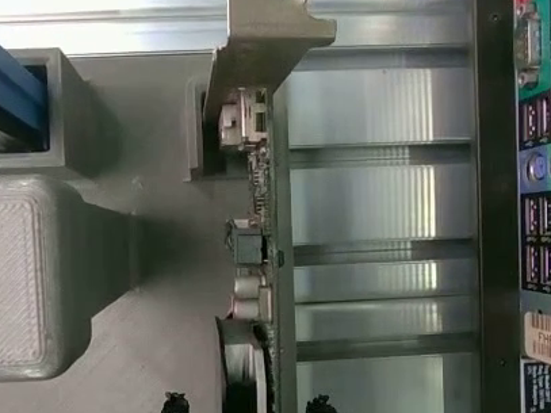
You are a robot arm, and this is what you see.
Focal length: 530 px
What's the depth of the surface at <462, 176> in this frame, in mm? 230 millimeters.
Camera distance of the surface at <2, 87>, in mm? 138 millimeters.
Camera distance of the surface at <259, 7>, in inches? 3.7 inches.
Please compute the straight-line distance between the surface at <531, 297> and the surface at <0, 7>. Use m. 0.236 meters.
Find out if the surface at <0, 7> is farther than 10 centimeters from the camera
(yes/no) Yes.
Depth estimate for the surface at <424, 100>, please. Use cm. 23.0 centimeters.
